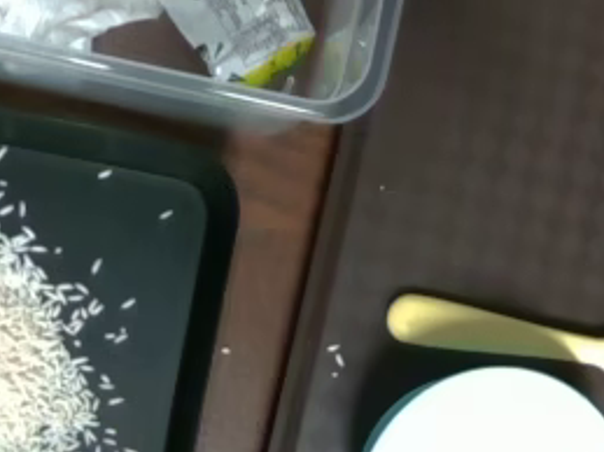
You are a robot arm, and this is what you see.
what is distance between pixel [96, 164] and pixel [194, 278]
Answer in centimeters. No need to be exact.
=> 7 cm
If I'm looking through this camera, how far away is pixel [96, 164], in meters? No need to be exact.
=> 0.33 m
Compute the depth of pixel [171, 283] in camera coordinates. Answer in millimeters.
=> 333 mm
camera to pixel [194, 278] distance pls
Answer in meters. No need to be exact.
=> 0.34 m
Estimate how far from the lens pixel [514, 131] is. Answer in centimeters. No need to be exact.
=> 37 cm
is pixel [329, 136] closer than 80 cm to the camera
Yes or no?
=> Yes
